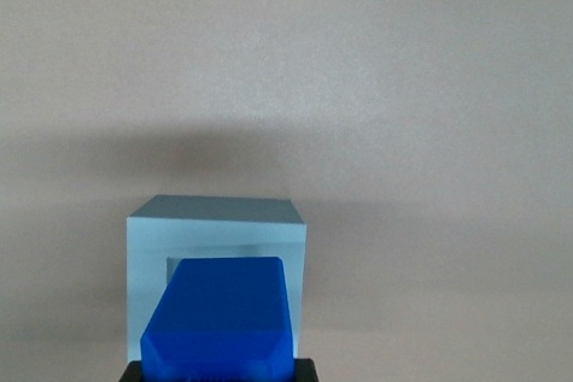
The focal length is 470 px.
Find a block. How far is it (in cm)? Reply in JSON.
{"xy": [217, 342], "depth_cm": 13.7}
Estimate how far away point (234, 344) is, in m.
0.136
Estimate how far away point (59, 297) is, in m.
0.323
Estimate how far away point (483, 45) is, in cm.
30.1
